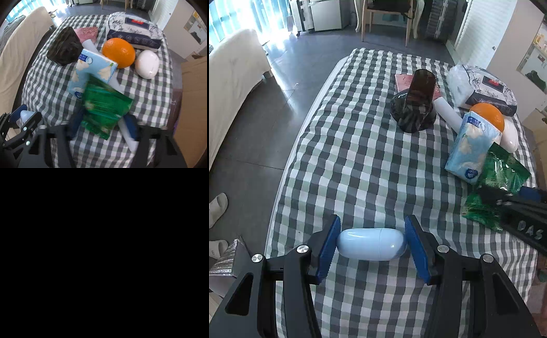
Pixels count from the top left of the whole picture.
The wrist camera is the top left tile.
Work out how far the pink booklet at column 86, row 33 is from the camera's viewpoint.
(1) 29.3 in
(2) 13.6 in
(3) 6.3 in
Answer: (3) 6.3 in
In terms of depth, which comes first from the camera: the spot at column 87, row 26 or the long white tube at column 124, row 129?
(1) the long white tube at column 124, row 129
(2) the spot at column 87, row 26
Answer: (1) the long white tube at column 124, row 129
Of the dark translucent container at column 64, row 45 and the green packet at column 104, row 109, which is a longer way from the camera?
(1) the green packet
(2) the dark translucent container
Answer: (2) the dark translucent container
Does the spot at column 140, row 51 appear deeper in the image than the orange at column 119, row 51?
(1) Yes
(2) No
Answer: (1) Yes
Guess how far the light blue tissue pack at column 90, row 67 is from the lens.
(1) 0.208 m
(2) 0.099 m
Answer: (2) 0.099 m
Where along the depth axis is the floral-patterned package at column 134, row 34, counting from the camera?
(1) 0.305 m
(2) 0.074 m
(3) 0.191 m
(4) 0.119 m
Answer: (4) 0.119 m
